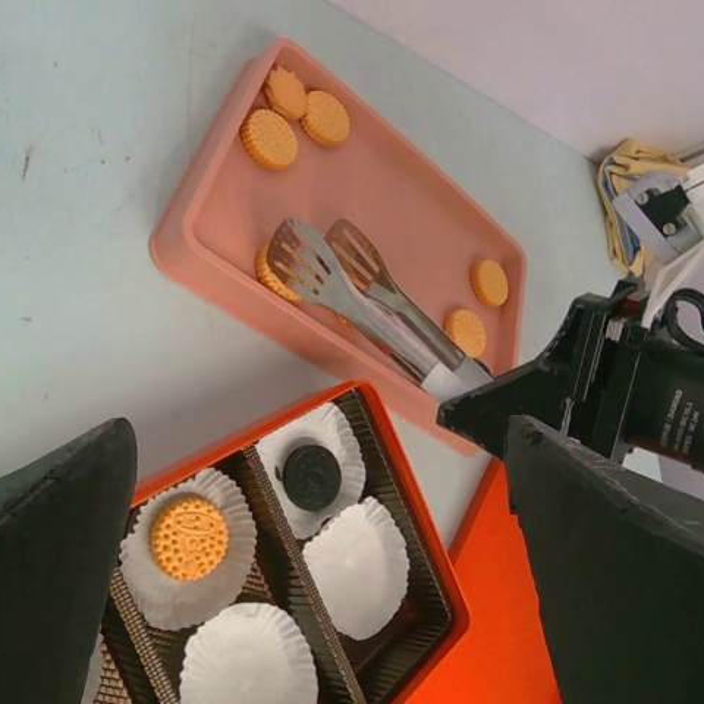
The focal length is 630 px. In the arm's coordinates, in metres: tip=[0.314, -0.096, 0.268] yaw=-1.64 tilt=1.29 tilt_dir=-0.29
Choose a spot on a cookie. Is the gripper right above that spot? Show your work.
Cookie: at (263, 273)
Where the gripper would land: (31, 510)
Offset right in the image: about 0.127 m
Offset up in the image: about 0.170 m
Image right, in the arm's axes = (cos(yaw), sin(yaw)) = (cos(-1.64), sin(-1.64)) = (-0.069, -0.998)
Image up, in the arm's axes = (-sin(yaw), cos(yaw)) = (0.998, -0.069)
Move = offset right * image right + offset up * image up = 0.127 * (-0.069, -0.998) + 0.170 * (0.998, -0.069) = (0.161, -0.138) m
Goal = tip + move = (0.314, -0.096) + (0.161, -0.138) = (0.475, -0.234) m
Length of the move = sqrt(0.161^2 + (-0.138)^2) = 0.212 m
Lined up (within 0.02 m)? 0.212 >= 0.02, so no
